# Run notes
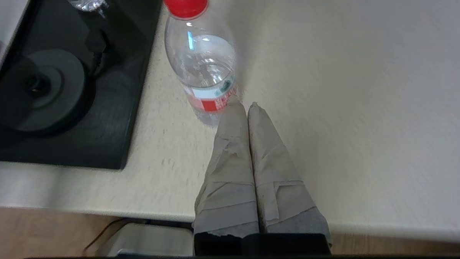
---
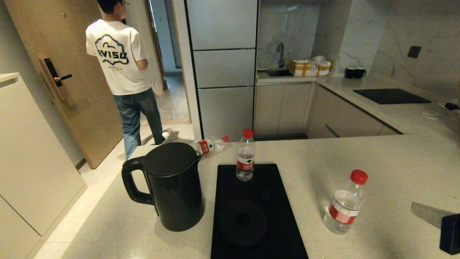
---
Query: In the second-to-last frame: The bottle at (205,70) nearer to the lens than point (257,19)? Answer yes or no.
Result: yes
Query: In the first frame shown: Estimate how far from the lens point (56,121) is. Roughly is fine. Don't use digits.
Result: three hundred thirty-six millimetres
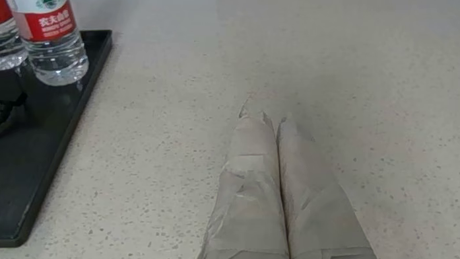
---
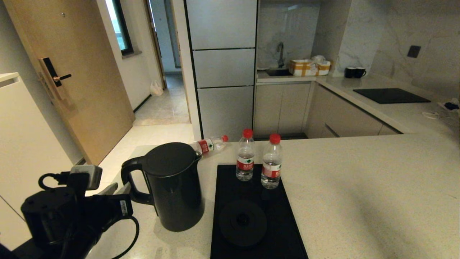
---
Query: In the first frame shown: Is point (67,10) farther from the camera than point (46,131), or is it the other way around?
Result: point (67,10)
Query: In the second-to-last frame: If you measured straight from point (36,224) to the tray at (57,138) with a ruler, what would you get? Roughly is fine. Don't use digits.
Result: one hundred five millimetres
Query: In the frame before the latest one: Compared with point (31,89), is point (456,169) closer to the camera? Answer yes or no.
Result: yes
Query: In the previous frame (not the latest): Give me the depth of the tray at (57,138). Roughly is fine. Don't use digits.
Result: four hundred twenty-six millimetres
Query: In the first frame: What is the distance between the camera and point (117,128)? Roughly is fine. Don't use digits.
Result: three hundred forty millimetres
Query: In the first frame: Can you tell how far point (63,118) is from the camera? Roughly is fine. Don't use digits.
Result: three hundred thirty-eight millimetres
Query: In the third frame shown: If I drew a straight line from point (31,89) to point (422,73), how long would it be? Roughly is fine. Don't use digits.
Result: four hundred fifty millimetres
